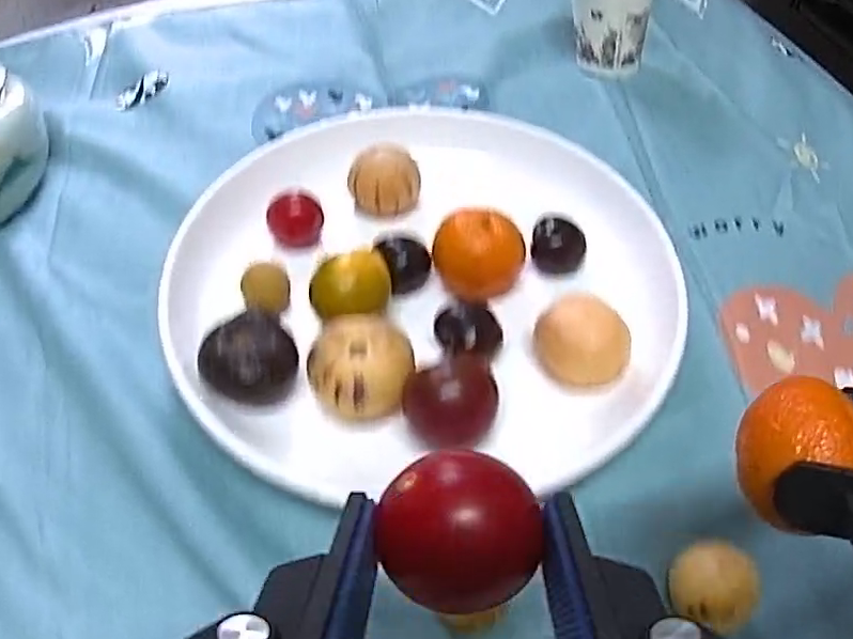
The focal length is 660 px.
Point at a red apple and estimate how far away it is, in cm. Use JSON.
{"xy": [458, 541], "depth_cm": 10.9}
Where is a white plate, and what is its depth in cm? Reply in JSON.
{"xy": [629, 220], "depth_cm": 34.2}
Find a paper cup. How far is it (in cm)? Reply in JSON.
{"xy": [608, 18], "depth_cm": 44.7}
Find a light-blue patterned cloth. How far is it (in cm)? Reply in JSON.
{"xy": [51, 412], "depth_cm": 27.1}
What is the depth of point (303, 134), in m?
0.363
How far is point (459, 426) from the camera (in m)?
0.254
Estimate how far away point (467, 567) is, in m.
0.109
